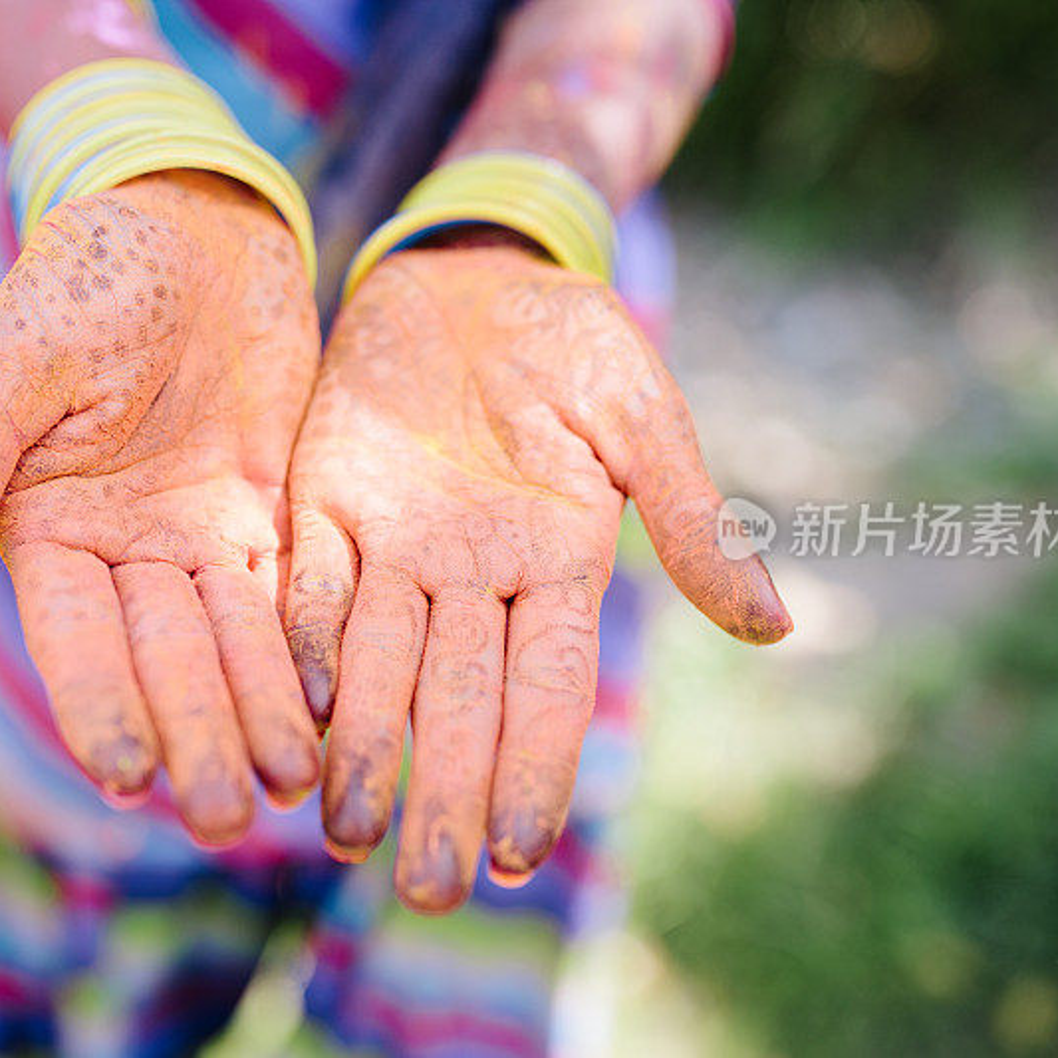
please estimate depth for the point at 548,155 20.3 in
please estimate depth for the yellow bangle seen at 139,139 18.0 in
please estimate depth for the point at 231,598 17.3 in
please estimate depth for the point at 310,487 18.5 in
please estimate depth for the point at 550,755 16.6 in
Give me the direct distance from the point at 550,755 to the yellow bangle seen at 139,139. 6.7 in
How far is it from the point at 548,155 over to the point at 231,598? 6.2 in
